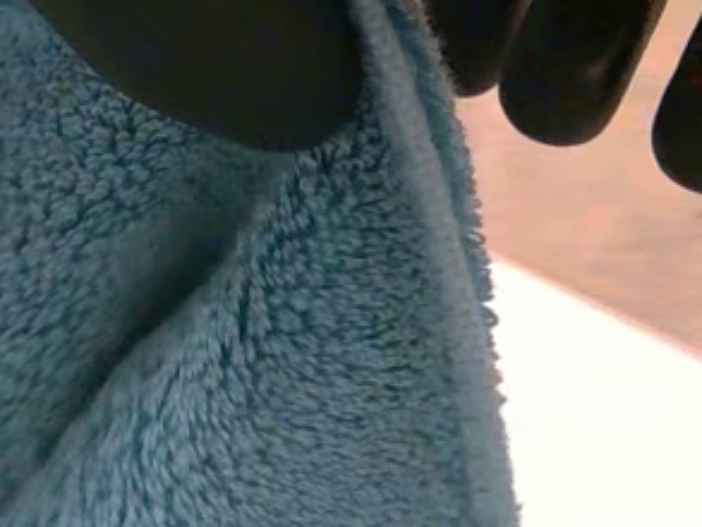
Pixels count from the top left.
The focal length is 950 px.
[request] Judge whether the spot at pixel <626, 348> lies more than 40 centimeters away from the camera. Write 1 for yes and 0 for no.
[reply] 1
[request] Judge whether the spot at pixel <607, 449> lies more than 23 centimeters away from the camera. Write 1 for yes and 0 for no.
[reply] 1
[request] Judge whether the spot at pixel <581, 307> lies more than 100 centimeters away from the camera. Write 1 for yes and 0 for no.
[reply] 0
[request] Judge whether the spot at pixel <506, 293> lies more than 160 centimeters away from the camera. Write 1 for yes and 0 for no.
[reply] 0
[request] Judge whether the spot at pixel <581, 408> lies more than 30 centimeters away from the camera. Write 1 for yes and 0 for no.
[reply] 1
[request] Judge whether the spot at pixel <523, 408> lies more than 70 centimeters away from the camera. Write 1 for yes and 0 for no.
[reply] 0
